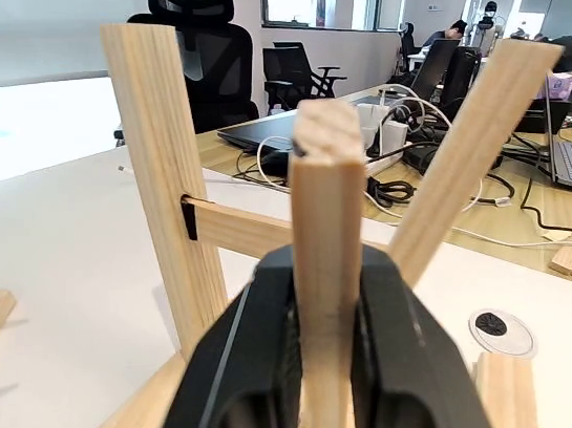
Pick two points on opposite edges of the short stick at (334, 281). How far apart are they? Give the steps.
Actual size ≈ 1.4 cm
Endpoints: (294, 281), (358, 281)
Size in pixels = 358 - 294 = 64 px
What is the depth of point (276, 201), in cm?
48.9
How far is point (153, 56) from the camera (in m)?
0.168
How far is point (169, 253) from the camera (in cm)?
19.1
